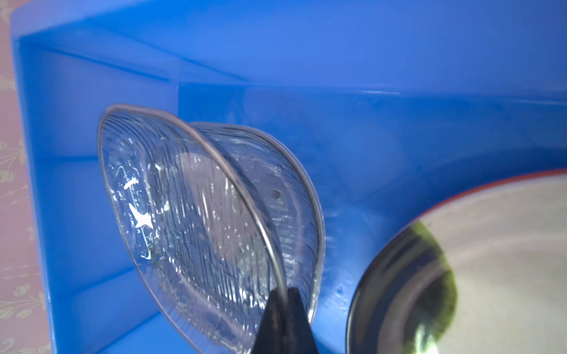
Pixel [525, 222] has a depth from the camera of 7.7 cm.
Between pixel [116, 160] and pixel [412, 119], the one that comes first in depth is pixel [412, 119].
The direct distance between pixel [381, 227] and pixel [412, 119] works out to 5.3 cm.
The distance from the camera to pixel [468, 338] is 9.5 cm.
